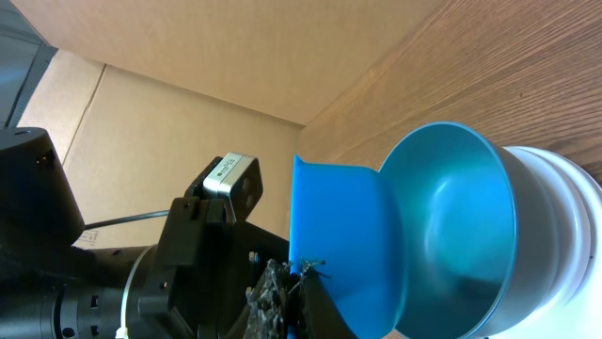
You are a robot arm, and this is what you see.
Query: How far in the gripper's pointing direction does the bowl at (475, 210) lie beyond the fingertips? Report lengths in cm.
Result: About 15.1 cm.
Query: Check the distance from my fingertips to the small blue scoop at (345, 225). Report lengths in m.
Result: About 0.033 m.
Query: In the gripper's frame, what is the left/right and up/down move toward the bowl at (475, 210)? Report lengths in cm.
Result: Right by 15.1 cm; down by 7.0 cm.
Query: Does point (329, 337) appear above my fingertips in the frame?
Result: No.
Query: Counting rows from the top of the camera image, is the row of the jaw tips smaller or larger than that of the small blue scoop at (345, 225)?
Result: Larger.
